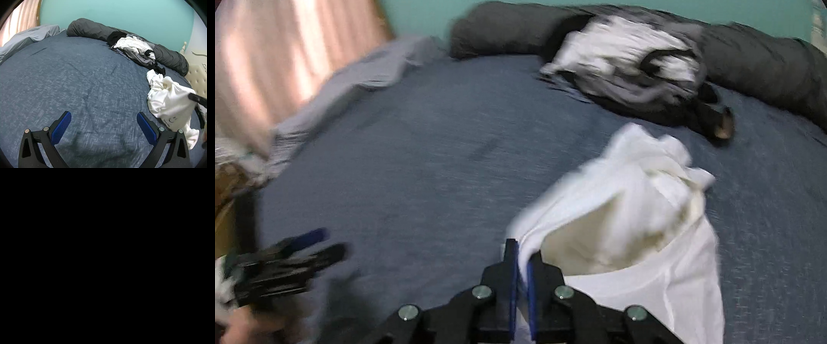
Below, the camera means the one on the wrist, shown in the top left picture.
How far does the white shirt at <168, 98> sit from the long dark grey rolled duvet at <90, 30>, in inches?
35.1 inches
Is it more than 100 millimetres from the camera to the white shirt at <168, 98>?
Yes
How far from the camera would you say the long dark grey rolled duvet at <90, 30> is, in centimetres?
68.2 centimetres
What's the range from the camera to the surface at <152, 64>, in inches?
22.3 inches
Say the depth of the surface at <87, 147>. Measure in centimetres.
14.3 centimetres
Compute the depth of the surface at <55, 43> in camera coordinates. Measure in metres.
0.524 metres
